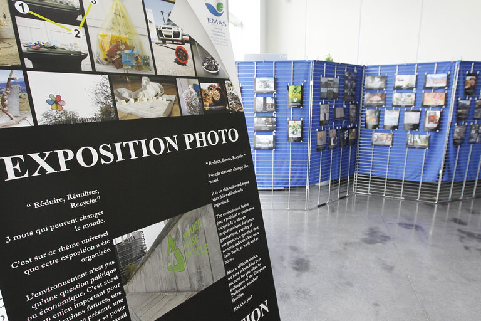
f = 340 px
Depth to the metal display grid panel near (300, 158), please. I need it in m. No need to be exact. 4.61 m
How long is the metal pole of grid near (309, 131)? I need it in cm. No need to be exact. 193 cm
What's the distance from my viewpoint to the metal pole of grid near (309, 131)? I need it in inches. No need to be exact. 177 in
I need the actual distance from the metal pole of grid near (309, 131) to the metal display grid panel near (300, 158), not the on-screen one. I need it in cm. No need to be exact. 39 cm
